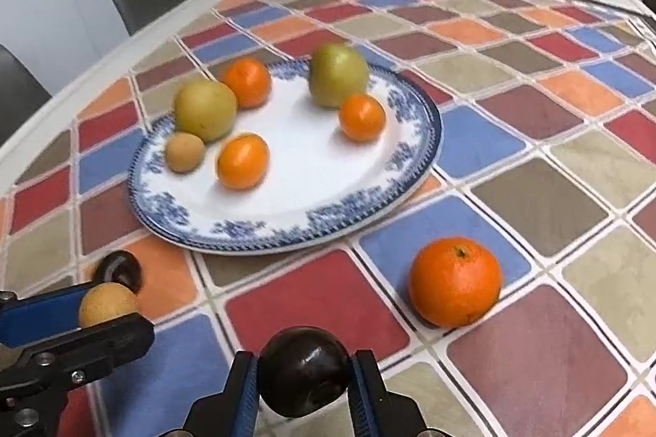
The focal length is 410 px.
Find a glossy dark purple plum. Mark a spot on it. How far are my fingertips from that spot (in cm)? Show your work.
Where the fingertips would meet: at (306, 366), depth ≈ 12.9 cm
Glossy dark purple plum: at (304, 370), depth ≈ 11.1 cm
Forward = object depth - fingertip depth = 11.1 - 12.9 = -1.8 cm
Right of the fingertips ≈ -0.1 cm
Down from the fingertips ≈ -0.4 cm
Total distance = √(forward² + right² + down²) = √((-1.8)² + (-0.1)² + (-0.4)²) = 1.8 cm
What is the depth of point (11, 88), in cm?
66.1
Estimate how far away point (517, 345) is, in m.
0.162
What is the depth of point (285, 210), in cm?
23.4
